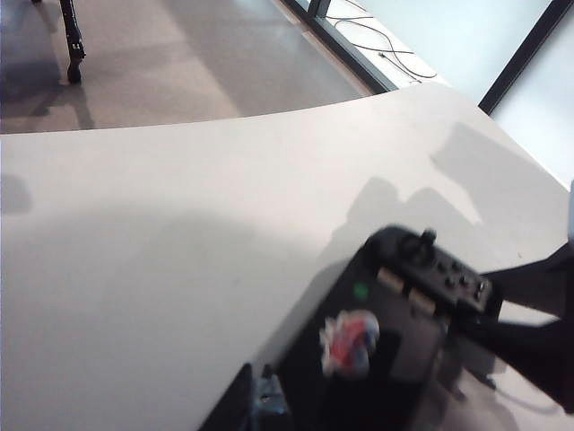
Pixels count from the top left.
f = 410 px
So how far away from us is pixel x=510, y=280 in this picture? No need to be exact.
Answer: Looks like 0.31 m.
Please report the distance between the lens and pixel x=5, y=127. No need to be exact.
Answer: It's 1.28 m away.
What's the range from the camera to pixel x=22, y=373? No need to be exact.
Answer: 0.22 m from the camera.
Estimate depth: pixel x=529, y=48. No need to be exact.
Answer: I'd estimate 1.33 m.
camera to pixel x=496, y=344 distance pls
No need to be exact.
Answer: 0.27 m, roughly.
Measure the straight-line distance from pixel x=162, y=183 to pixel x=510, y=280. No need to be exact.
Answer: Approximately 0.28 m.
How far is pixel x=185, y=142 located from pixel x=22, y=373? No need to be exact.
Answer: Around 0.22 m, point to point.
How much distance lies between pixel x=496, y=344 and pixel x=529, y=48, point to point? No need to be exact.
Answer: Approximately 1.38 m.
